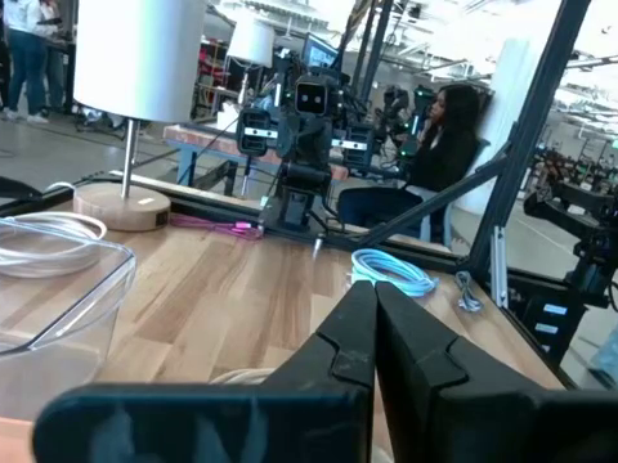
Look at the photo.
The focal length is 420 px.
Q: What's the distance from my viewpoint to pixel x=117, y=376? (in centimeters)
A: About 35.3 centimeters.
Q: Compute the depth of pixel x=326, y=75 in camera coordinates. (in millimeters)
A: About 624 millimeters.
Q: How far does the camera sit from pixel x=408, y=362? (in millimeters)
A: About 68 millimeters.
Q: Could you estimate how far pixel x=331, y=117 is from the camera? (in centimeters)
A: About 59.9 centimeters.
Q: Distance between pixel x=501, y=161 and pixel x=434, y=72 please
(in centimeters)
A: About 416.6 centimeters.
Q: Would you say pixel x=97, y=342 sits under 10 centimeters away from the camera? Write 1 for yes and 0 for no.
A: 0
